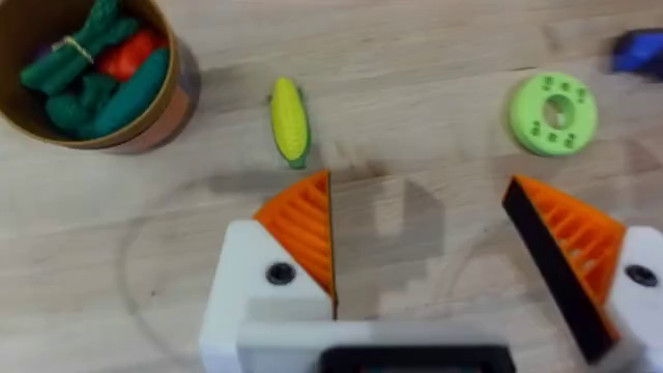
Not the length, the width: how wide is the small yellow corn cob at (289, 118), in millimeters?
Best guess: 37 millimeters.
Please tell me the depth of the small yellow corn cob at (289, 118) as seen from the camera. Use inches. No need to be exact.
Roughly 15 inches from the viewpoint.
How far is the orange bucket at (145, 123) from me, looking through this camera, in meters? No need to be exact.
The depth is 0.31 meters.
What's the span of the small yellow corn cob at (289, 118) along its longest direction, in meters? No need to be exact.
Roughly 0.09 meters at its longest.
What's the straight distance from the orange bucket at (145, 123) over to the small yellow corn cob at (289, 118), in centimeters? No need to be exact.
Around 13 centimeters.
